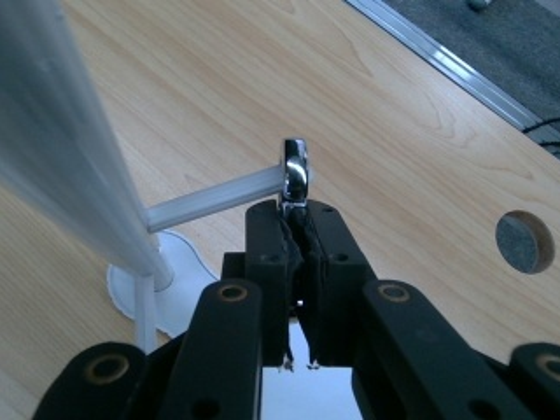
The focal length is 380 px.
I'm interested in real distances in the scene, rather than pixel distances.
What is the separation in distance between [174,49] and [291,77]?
0.093 m

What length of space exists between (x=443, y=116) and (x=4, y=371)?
35.5 centimetres

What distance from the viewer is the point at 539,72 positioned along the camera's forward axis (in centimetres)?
114.1

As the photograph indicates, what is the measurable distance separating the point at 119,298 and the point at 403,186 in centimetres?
21.3

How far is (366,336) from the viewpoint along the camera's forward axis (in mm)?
75

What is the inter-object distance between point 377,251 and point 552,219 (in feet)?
0.498

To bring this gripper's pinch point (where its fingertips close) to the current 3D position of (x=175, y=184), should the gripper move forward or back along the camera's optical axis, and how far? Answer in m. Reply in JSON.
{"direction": "forward", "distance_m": 0.147}

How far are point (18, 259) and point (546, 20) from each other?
1504mm

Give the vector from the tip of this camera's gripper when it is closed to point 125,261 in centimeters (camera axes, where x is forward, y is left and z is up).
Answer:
(1.2, 5.4, -1.1)

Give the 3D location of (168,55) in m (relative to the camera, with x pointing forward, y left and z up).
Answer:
(0.284, 0.085, 0.118)

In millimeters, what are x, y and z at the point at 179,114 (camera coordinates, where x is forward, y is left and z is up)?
(273, 74, 70)

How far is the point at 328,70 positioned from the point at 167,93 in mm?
128

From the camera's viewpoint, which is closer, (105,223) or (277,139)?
(105,223)

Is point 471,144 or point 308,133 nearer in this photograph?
point 308,133

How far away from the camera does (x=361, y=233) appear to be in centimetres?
27.6

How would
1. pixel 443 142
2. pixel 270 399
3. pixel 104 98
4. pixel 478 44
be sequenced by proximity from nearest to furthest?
pixel 270 399
pixel 104 98
pixel 443 142
pixel 478 44

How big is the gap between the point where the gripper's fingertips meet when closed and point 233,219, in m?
0.152

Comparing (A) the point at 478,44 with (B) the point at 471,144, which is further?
(A) the point at 478,44

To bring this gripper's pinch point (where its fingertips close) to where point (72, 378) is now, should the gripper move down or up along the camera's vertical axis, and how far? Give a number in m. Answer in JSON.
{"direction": "down", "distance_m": 0.017}

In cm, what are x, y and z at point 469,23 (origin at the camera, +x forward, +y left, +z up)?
(113.6, -55.1, 54.3)

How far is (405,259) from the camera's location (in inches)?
10.92

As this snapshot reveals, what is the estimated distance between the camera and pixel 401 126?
30.7 cm

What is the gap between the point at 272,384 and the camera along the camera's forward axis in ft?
0.738

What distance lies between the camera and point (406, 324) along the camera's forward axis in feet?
0.208

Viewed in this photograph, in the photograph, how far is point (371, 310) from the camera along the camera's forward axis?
68mm

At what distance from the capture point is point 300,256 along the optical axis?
93 millimetres

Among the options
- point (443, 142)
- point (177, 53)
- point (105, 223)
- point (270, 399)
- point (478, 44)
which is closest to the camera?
point (105, 223)
